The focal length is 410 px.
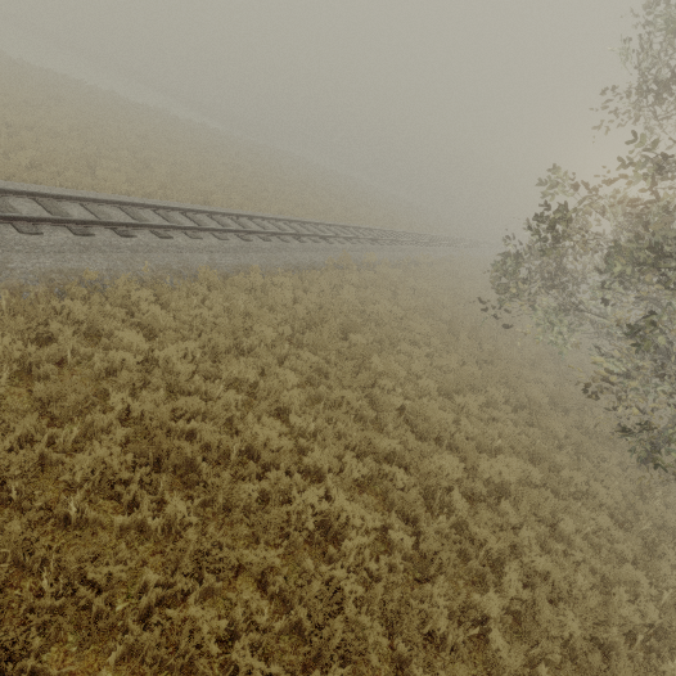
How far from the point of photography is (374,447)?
8.56 meters

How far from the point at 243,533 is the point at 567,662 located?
194 inches

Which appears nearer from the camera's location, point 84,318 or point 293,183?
point 84,318

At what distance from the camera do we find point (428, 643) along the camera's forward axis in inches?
219

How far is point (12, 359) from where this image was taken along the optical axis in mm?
6314

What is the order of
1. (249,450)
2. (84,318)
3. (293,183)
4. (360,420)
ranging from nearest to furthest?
(249,450), (84,318), (360,420), (293,183)

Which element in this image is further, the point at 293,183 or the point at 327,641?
the point at 293,183

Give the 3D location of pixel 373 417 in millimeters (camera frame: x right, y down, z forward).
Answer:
(793, 1702, 9079)

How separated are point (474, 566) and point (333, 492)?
2616 mm

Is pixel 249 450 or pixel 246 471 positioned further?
pixel 249 450

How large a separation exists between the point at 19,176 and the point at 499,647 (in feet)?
52.2

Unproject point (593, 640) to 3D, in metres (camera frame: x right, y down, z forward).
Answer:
(3.97, 4.68, 6.49)

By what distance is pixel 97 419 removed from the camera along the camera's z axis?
19.7 feet

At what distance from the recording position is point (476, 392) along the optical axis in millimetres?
12137

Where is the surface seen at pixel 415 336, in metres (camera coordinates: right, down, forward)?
(2.65, -0.10, 13.78)

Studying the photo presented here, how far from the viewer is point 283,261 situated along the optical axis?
1468 cm

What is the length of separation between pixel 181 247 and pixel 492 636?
1111 cm

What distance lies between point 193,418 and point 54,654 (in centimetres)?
344

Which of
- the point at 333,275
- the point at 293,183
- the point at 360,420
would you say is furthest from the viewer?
the point at 293,183

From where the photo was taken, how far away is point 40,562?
4.56m

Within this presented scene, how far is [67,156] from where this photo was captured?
593 inches
